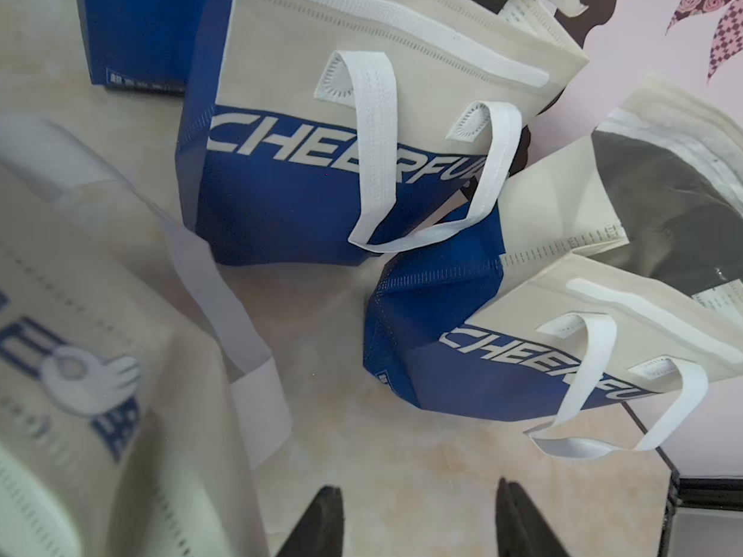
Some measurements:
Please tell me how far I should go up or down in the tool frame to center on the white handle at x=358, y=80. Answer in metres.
0.082 up

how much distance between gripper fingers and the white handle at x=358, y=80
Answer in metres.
0.164

